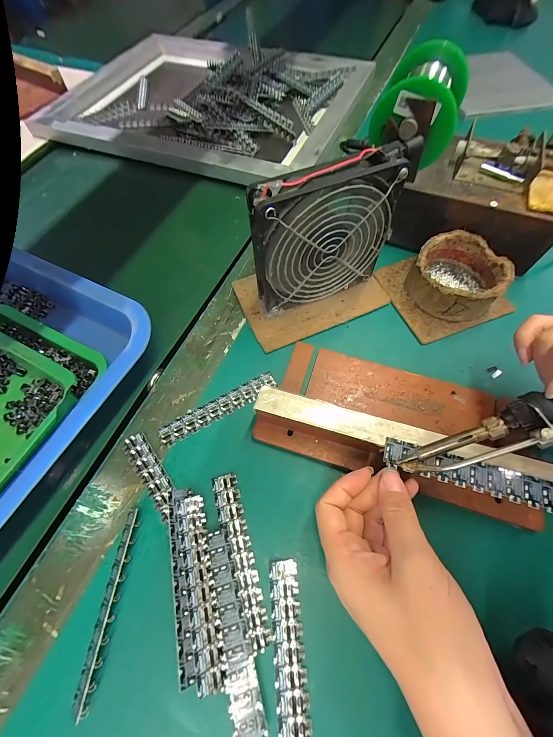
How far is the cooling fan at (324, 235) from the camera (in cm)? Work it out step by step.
Endpoints: (249, 223), (422, 150)
True span ≈ 16.3 cm
Apparent span = √((422 − 249)² + (223 − 150)²) = 188 px
Focal length ≈ 290 px
Depth = focal length × true span ÷ apparent span = 290 × 16.3 ÷ 188 = 25.1 cm
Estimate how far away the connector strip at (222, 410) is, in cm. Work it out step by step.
Endpoints: (159, 439), (274, 380)
True span ≈ 11.5 cm
Apparent span = √((274 − 159)² + (439 − 380)²) = 129 px
Depth = focal length × true span ÷ apparent span = 290 × 11.5 ÷ 129 = 25.9 cm
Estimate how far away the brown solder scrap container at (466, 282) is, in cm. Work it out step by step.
Endpoints: (483, 238), (423, 312)
True span ≈ 9.5 cm
Apparent span = √((483 − 423)² + (312 − 238)²) = 95 px
Depth = focal length × true span ÷ apparent span = 290 × 9.5 ÷ 95 = 29.0 cm
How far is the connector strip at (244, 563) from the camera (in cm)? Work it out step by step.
Endpoints: (221, 475), (262, 653)
True span ≈ 13.0 cm
Apparent span = √((262 − 221)² + (653 − 475)²) = 183 px
Depth = focal length × true span ÷ apparent span = 290 × 13.0 ÷ 183 = 20.6 cm
